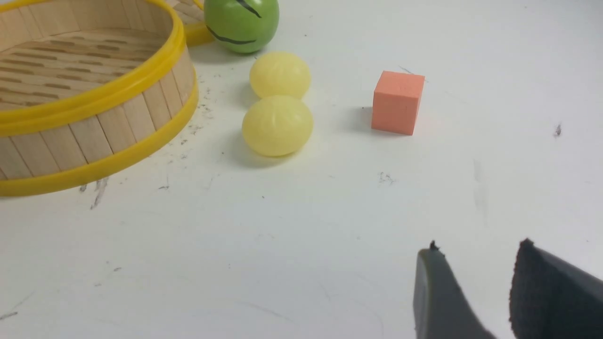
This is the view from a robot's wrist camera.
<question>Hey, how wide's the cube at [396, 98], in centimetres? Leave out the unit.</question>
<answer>3.6</answer>
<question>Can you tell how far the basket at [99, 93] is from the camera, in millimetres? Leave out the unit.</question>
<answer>293</answer>
